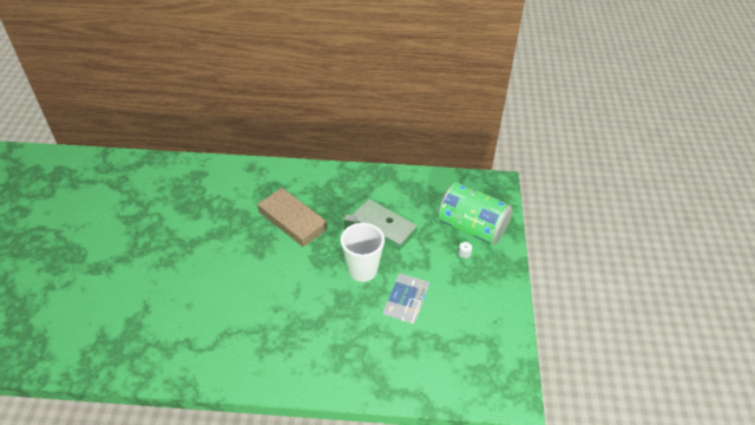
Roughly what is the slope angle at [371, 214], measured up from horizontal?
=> 0 deg.
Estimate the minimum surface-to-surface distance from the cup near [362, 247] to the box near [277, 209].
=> 3 inches.
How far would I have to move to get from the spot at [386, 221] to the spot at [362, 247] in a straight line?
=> 3 inches.
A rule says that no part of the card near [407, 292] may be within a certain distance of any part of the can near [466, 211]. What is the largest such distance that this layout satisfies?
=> 5 inches.
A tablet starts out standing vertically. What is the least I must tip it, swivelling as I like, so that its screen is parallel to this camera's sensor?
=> 47 deg.
